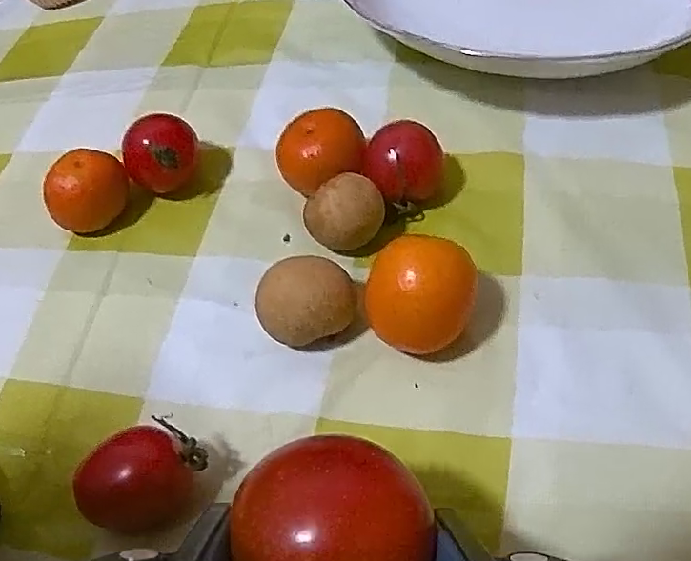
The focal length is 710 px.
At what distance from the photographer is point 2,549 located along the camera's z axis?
18.2 centimetres

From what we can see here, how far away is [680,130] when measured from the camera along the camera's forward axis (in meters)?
0.25

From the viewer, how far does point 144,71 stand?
1.041 ft

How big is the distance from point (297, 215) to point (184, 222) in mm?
42

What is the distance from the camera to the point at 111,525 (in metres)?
0.17

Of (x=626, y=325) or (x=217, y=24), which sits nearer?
(x=626, y=325)

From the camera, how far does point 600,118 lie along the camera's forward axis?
0.26m

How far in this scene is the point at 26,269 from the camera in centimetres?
25.0

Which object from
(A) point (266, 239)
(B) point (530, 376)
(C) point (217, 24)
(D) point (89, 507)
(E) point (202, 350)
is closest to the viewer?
(D) point (89, 507)

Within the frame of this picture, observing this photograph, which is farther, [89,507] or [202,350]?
[202,350]

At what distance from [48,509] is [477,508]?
12.4 centimetres

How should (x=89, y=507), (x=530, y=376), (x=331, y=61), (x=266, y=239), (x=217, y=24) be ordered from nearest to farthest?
1. (x=89, y=507)
2. (x=530, y=376)
3. (x=266, y=239)
4. (x=331, y=61)
5. (x=217, y=24)

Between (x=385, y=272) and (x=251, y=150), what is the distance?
101 millimetres

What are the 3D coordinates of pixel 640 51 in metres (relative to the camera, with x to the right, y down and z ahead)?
(0.104, -0.083, 0.227)

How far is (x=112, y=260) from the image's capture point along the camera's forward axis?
0.25 m

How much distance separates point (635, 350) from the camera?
0.20 meters

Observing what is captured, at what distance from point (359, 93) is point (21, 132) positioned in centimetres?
15.7

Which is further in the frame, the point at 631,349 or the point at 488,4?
the point at 488,4

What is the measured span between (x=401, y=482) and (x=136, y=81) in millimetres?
254

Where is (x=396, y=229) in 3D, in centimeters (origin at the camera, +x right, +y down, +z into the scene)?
(1.7, -1.7, 23.9)

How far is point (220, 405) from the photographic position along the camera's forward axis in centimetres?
20.5

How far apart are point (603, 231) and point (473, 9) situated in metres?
0.13

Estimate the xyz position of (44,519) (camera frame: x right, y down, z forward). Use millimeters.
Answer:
(-89, 69, 187)
